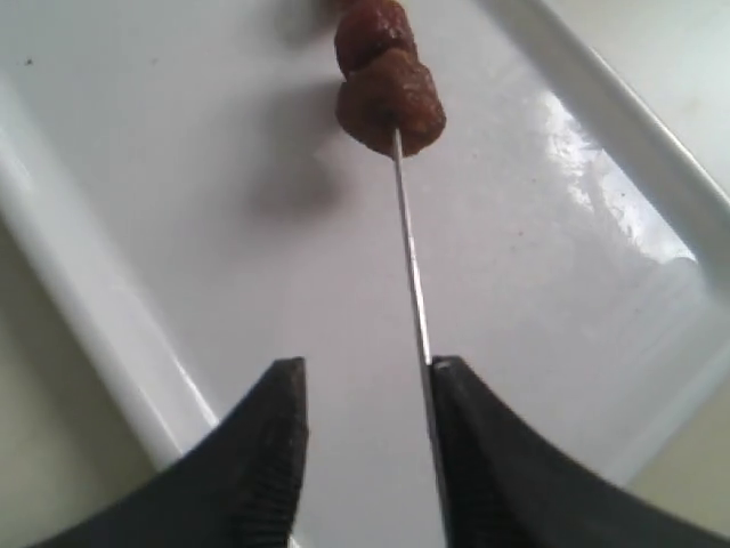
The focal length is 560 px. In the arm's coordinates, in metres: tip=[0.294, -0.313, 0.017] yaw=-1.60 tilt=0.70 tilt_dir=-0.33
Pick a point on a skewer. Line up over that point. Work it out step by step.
Skewer: pixel (408, 242)
Spot straight below the gripper: (335, 404)
Error right in the image ≈ 0.023 m
Error up in the image ≈ 0.050 m
Image right, in the arm's axes = (cos(yaw), sin(yaw)) = (cos(-1.60), sin(-1.60)) = (-0.029, -1.000)
Image up, in the arm's axes = (-sin(yaw), cos(yaw)) = (1.000, -0.029)
Move = error right * image right + error up * image up = 0.023 * (-0.029, -1.000) + 0.050 * (1.000, -0.029) = (0.049, -0.024) m
Target = tip + move = (0.294, -0.313) + (0.049, -0.024) = (0.343, -0.337) m
Length of the move = sqrt(0.049^2 + (-0.024)^2) = 0.055 m
Lined up already (within 0.02 m)? 0.055 >= 0.02, so no
